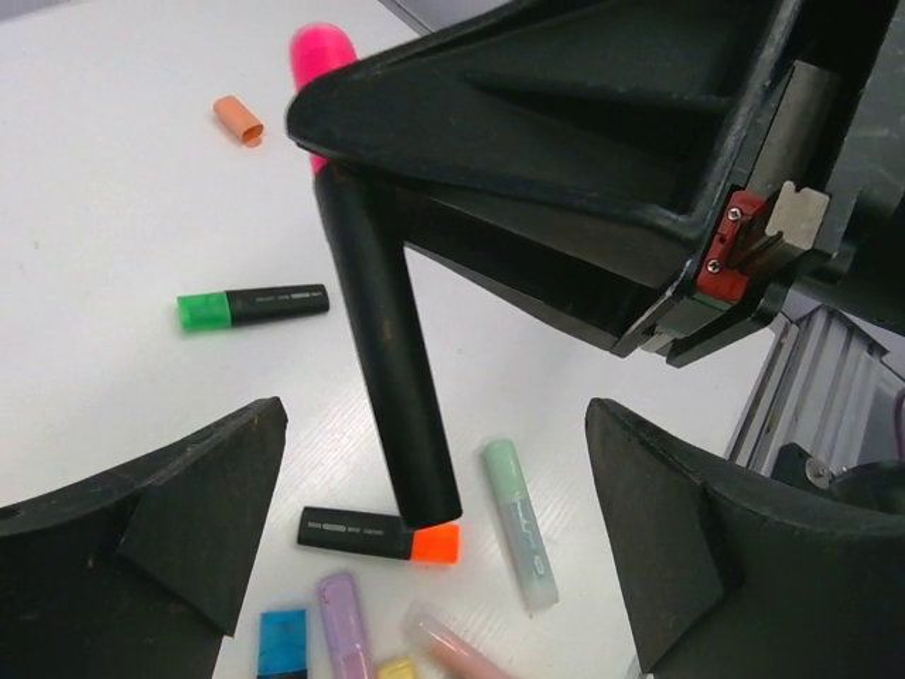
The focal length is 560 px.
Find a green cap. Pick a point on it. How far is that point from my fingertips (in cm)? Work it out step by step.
Where the fingertips would meet: pixel (434, 407), depth: about 14.9 cm
Green cap: pixel (202, 311), depth: about 38.1 cm
Forward = object depth - fingertip depth = 38.1 - 14.9 = 23.2 cm
Right of the fingertips: about -16.9 cm
Down from the fingertips: about -4.1 cm
Straight-line distance = sqrt(forward^2 + right^2 + down^2) = sqrt(23.2^2 + (-16.9)^2 + (-4.1)^2) = 29.0 cm
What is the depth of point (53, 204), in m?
0.394
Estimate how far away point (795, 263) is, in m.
0.081
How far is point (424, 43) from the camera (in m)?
0.102
